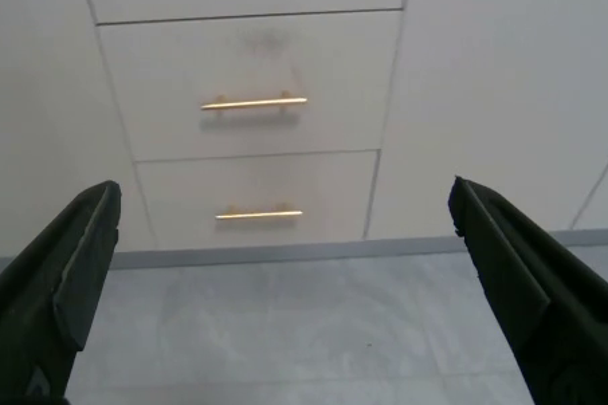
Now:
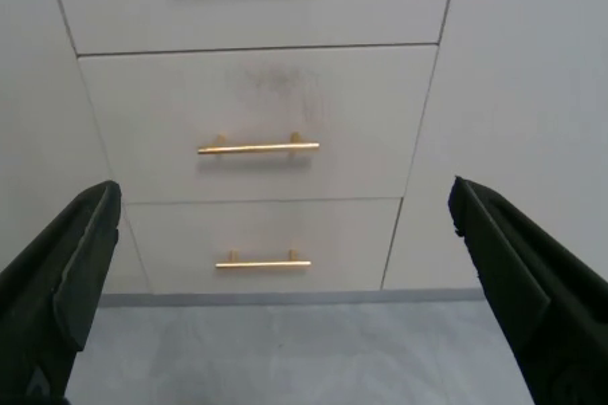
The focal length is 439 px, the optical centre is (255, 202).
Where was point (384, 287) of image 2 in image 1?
[368, 237]
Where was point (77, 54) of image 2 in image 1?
[96, 23]
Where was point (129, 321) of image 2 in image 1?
[137, 279]
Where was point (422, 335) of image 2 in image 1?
[402, 282]
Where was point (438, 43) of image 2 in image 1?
[403, 9]
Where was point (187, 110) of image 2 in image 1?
[191, 72]
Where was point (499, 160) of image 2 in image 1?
[461, 113]
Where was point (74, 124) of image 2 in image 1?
[93, 85]
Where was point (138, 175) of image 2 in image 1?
[148, 133]
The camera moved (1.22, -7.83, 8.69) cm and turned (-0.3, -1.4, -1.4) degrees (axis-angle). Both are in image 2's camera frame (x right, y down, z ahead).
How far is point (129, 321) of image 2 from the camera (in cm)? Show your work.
In image 1: (137, 279)
Lens distortion: small
With the camera's turn undone = (137, 279) rotated by (0.3, 1.4, 1.4) degrees = (147, 273)
Shift in y = 273 - 321 = -48 px
Pixels from centre = 273 - 202 = 71 px
Depth = (focal length · move down - pixels from centre · move ahead) / shift = (439 · (-7.83) - 71 · 8.69) / (-48) = (-3437.37 - 616.99) / (-48) = -4054.36 / (-48) = 84.5 cm
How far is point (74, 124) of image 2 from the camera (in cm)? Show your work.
In image 1: (93, 85)
Lens distortion: small
With the camera's turn undone = (93, 85) rotated by (0.3, 1.4, 1.4) degrees = (108, 80)
Shift in y = 80 - 124 = -44 px
Pixels from centre = 80 - 202 = -122 px
Depth = (focal length · move down - pixels from centre · move ahead) / shift = (439 · (-7.83) - (-122) · 8.69) / (-44) = (-3437.37 - (-1060.18)) / (-44) = -2377.19 / (-44) = 54.0 cm
